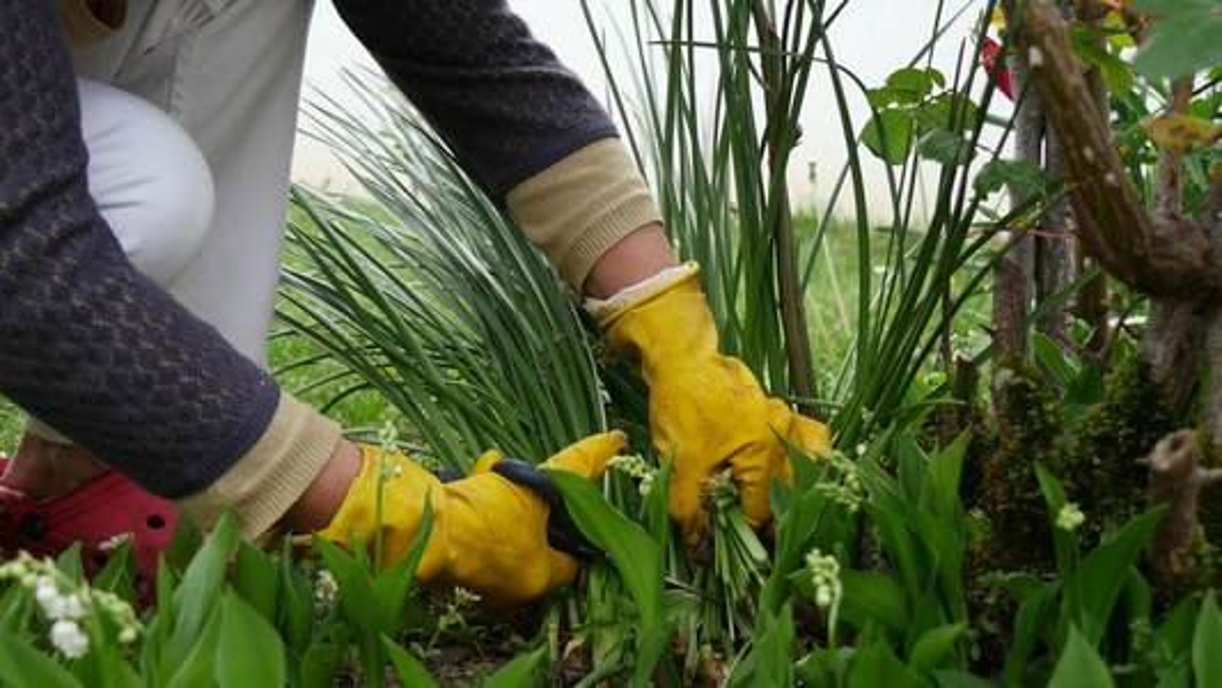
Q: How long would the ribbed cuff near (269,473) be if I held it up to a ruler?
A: About 0.10 m.
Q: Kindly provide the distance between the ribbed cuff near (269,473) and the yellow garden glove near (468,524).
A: About 0.13 m.
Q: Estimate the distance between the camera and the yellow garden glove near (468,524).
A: About 1.42 m.
